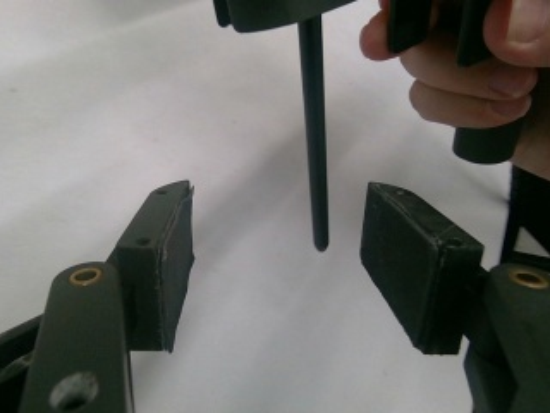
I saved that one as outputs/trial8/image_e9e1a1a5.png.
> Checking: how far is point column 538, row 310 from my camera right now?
Somewhere near 6.3 cm.
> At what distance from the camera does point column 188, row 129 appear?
Depth: 18.9 cm.
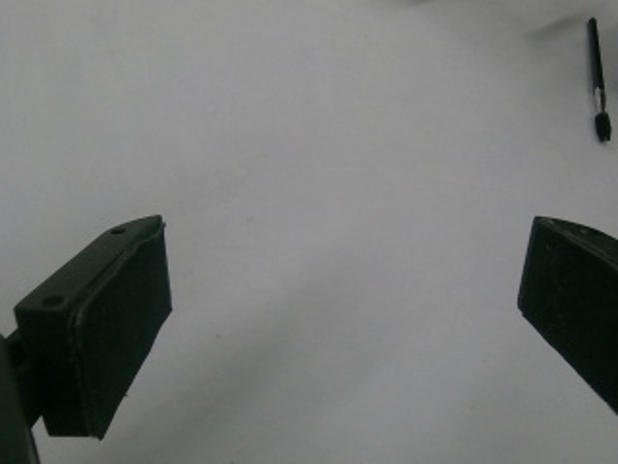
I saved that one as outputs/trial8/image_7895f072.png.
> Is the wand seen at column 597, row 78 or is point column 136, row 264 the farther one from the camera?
The wand seen at column 597, row 78 sits farther back.
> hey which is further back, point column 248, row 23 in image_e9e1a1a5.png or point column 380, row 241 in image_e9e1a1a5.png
Farther: point column 380, row 241 in image_e9e1a1a5.png
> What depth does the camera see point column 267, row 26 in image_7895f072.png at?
I'd estimate 26.7 cm.
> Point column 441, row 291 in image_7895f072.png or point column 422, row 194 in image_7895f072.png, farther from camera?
Farther: point column 422, row 194 in image_7895f072.png
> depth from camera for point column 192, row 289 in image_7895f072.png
The depth is 15.9 cm.
